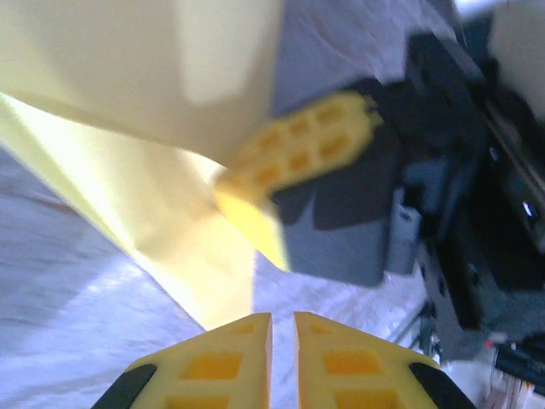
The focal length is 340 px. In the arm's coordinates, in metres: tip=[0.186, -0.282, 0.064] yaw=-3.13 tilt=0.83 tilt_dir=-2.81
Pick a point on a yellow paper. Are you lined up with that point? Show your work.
Yellow paper: at (117, 89)
Where the gripper would land, going straight down: (183, 276)
Gap right in the picture ≈ -0.018 m
Gap up in the picture ≈ 0.067 m
Picture right, in the arm's axes = (cos(yaw), sin(yaw)) = (cos(-3.13), sin(-3.13)) = (-1.000, -0.012)
Picture up, in the arm's axes = (-sin(yaw), cos(yaw)) = (0.012, -1.000)
Move = gap right × picture right + gap up × picture up = -0.018 × (-1.000, -0.012) + 0.067 × (0.012, -1.000) = (0.019, -0.067) m
Goal = tip + move = (0.186, -0.282) + (0.019, -0.067) = (0.205, -0.349) m
Length of the move = √(0.019² + (-0.067)²) = 0.070 m
Lined up (within 0.02 m)? 0.070 ≥ 0.02, so no
